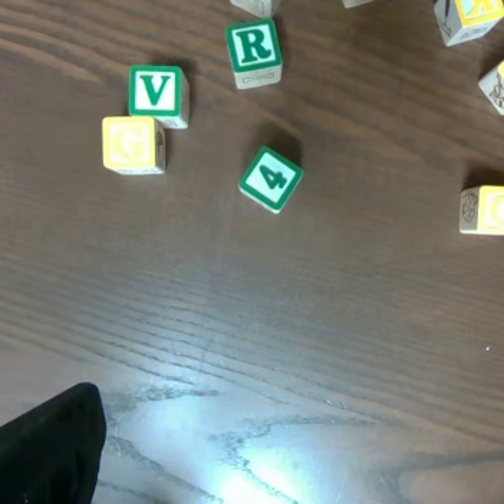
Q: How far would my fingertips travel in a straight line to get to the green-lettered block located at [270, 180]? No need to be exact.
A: It measures 20 centimetres.
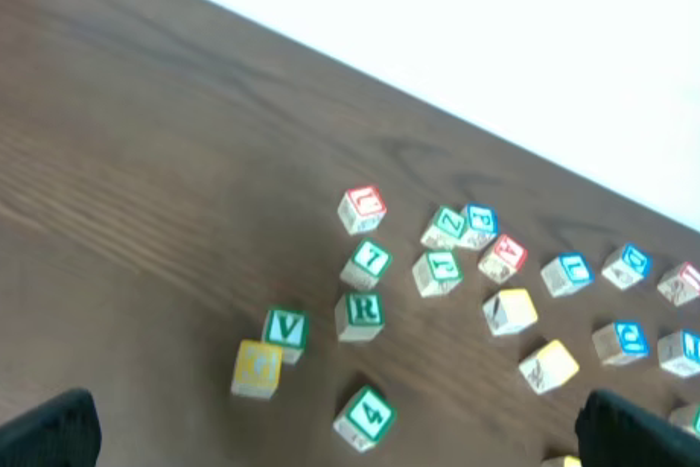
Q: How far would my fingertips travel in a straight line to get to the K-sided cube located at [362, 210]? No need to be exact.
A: It measures 35 centimetres.
